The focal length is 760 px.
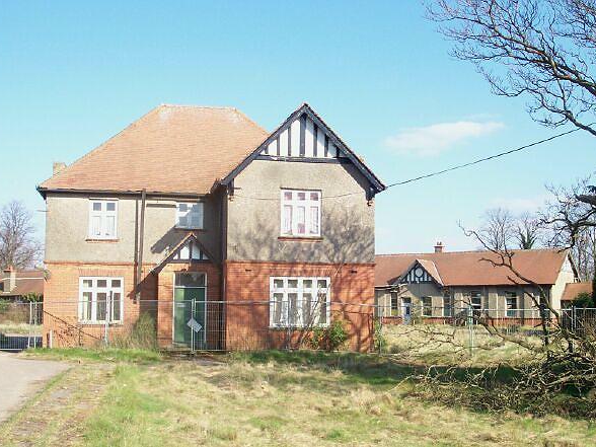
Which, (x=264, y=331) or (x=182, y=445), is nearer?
(x=182, y=445)

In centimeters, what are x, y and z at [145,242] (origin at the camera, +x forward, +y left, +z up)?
(2756, 551, -70)

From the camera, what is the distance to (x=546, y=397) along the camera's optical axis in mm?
13813

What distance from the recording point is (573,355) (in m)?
14.2

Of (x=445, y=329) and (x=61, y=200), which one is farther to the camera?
(x=445, y=329)

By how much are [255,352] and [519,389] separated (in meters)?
11.4

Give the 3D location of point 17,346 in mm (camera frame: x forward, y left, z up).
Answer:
(28694, 10545, -4614)

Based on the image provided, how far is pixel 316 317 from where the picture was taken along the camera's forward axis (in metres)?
25.7

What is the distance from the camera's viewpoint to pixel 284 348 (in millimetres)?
25420

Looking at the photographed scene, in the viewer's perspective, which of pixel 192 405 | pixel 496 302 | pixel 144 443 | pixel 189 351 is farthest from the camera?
pixel 496 302

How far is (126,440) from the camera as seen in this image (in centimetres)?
979

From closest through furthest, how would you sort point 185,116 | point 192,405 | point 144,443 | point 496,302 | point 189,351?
1. point 144,443
2. point 192,405
3. point 189,351
4. point 185,116
5. point 496,302

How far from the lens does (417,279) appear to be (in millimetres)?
53764

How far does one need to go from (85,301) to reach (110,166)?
530 cm

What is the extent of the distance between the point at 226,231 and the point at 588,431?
50.8ft

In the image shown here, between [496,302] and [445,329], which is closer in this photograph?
[445,329]

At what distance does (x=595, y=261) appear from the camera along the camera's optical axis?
57.9 meters

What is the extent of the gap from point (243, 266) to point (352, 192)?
14.9ft

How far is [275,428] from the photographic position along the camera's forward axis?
12084 mm

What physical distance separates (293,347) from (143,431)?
14916 millimetres

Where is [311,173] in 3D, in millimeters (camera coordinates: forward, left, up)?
(26065, -466, 1694)

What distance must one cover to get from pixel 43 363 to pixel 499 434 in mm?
13999

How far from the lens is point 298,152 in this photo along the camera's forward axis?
2589 centimetres
